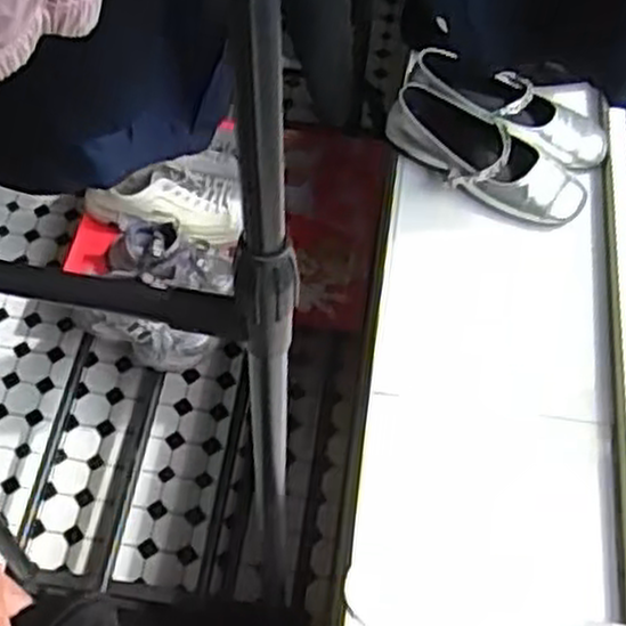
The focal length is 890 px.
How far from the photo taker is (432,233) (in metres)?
0.969

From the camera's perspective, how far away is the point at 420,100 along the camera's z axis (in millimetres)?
991

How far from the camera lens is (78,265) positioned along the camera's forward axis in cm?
124.9

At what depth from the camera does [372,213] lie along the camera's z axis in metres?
1.249

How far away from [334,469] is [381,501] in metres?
0.395

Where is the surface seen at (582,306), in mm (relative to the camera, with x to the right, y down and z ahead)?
(273, -7, 920)

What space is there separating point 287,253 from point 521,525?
489mm

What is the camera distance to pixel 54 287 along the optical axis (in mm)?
472

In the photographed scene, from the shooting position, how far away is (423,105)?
3.253 ft

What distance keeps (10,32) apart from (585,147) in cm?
78.8

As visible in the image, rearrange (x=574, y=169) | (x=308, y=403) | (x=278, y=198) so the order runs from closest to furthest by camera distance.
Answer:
(x=278, y=198) → (x=574, y=169) → (x=308, y=403)

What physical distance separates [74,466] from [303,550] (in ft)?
1.065

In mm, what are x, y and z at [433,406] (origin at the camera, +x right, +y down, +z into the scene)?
(116, 90, 869)

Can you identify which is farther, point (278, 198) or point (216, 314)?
point (216, 314)

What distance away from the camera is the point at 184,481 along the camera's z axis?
117.5 centimetres

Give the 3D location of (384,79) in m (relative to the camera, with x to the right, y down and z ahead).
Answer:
(0.124, -0.404, 1.531)

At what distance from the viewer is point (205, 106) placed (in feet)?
2.700

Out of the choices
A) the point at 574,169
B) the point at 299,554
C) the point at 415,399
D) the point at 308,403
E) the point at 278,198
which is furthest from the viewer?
the point at 308,403

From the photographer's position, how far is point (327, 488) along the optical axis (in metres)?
1.184

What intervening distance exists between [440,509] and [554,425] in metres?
0.143

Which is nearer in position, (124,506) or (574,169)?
(574,169)

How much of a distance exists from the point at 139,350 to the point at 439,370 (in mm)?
419

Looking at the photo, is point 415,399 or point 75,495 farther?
point 75,495
